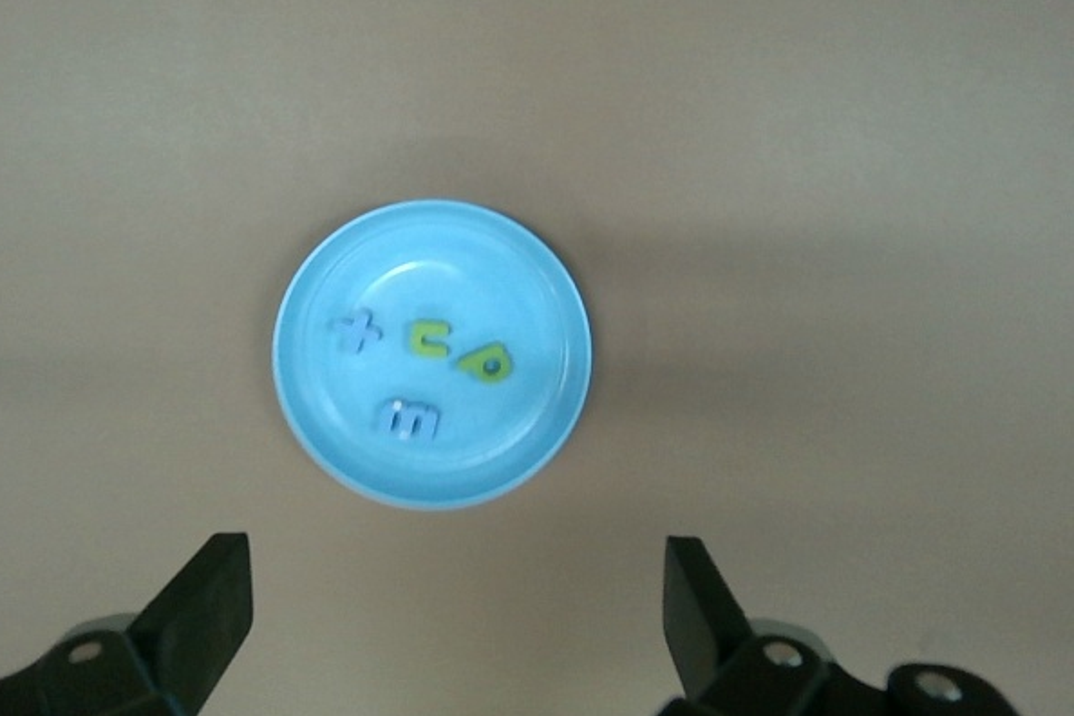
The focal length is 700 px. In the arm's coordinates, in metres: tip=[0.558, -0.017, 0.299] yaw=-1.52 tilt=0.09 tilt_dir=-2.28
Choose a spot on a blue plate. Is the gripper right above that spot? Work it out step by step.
Blue plate: at (433, 339)
Where the gripper would land: (455, 337)
Offset right in the picture ≈ -0.015 m
Offset up in the picture ≈ 0.000 m
Picture right, in the arm's axes = (cos(yaw), sin(yaw)) = (cos(-1.52), sin(-1.52)) = (0.051, -0.999)
Picture up, in the arm's axes = (-sin(yaw), cos(yaw)) = (0.999, 0.051)
Move = offset right * picture right + offset up * picture up = -0.015 * (0.051, -0.999) + 0.000 * (0.999, 0.051) = (-0.001, 0.015) m
Target = tip + move = (0.558, -0.017) + (-0.001, 0.015) = (0.557, -0.002) m
Distance to move = sqrt((-0.001)^2 + 0.015^2) = 0.015 m
Lined up (within 0.02 m)? 0.015 < 0.02, so yes
